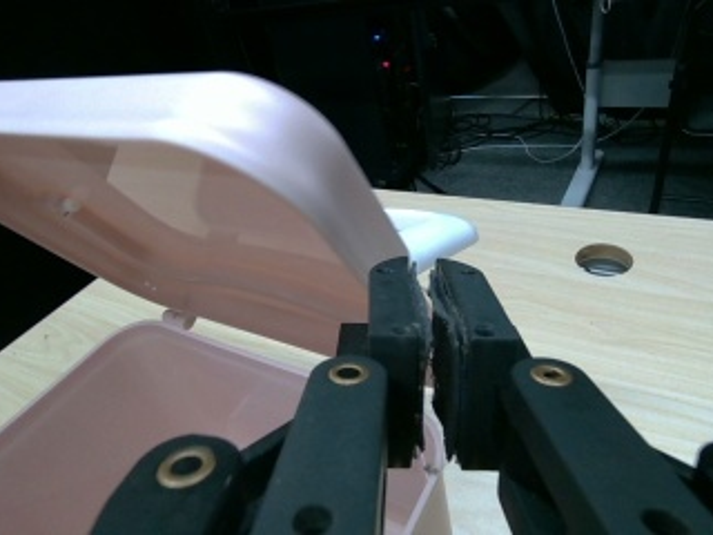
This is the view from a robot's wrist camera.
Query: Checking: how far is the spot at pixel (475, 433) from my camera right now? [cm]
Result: 7.6 cm.
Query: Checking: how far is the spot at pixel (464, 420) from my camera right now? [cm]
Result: 7.6 cm.
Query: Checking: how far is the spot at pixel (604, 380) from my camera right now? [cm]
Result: 34.0 cm.
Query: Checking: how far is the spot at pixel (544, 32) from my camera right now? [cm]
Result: 175.2 cm.
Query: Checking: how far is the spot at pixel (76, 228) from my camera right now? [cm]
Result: 22.9 cm.
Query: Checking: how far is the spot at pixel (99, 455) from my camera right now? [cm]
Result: 29.0 cm.
